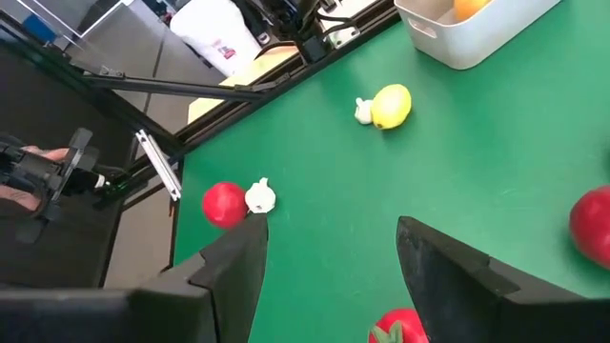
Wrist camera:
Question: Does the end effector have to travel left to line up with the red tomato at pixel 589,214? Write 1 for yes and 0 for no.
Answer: 0

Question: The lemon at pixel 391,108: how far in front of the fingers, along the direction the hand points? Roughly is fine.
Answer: 31 cm in the pointing direction.

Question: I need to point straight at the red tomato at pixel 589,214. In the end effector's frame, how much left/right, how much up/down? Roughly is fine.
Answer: Shift 20 cm right and 5 cm down.

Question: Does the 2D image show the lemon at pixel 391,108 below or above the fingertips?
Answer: In the 2D image, the lemon at pixel 391,108 is above the fingertips.

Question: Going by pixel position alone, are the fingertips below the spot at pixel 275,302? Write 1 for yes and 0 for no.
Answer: 0.

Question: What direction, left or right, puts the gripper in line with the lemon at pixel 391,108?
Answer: I'd say right.

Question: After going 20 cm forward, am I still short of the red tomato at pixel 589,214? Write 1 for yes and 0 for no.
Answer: 0

